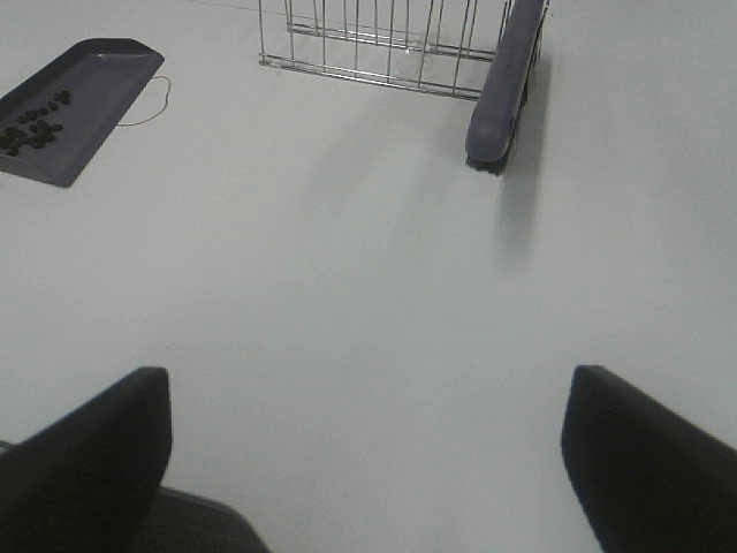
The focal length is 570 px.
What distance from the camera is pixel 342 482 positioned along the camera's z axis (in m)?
0.36

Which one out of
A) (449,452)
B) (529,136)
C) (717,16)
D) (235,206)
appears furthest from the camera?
(717,16)

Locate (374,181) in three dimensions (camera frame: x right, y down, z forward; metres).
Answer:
(0.005, -0.070, 0.533)

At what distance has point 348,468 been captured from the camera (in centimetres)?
36.2

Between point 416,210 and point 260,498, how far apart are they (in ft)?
0.88

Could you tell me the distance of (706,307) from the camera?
448 millimetres

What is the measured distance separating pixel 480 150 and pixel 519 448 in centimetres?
19.9

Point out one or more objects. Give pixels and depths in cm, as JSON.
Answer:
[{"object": "dustpan", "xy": [74, 104], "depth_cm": 59.7}]

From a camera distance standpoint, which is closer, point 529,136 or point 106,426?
point 106,426

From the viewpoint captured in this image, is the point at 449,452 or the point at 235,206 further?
the point at 235,206

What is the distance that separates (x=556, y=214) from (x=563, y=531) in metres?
0.27

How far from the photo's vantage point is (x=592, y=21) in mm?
732

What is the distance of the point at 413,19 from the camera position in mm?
727

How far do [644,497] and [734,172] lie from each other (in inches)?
22.13

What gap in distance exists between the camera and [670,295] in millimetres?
454

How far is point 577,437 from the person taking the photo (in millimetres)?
115

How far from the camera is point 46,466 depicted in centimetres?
7.9

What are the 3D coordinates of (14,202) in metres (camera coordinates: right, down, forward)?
(-0.307, -0.047, 0.505)
